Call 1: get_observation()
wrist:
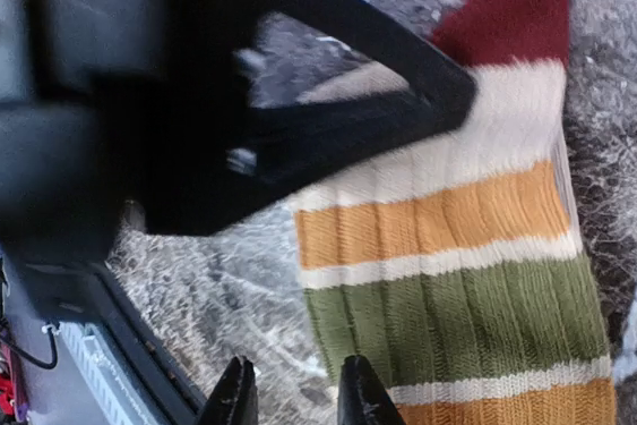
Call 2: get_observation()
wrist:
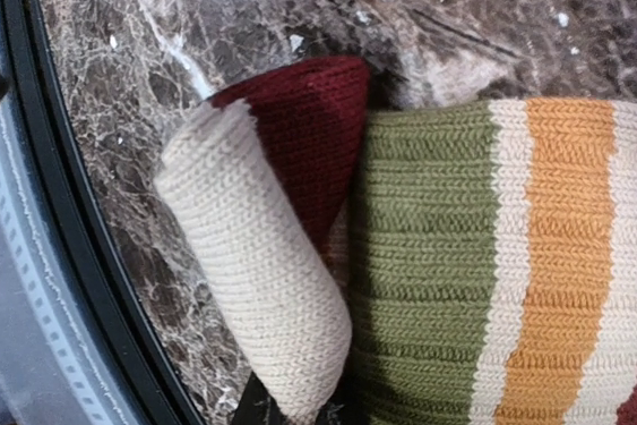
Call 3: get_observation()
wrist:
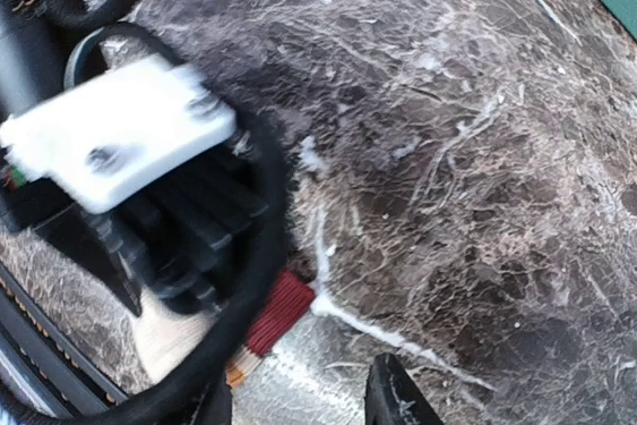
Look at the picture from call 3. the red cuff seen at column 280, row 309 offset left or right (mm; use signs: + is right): -9
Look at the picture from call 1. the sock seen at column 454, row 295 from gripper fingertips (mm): 52
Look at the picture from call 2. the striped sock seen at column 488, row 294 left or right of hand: right
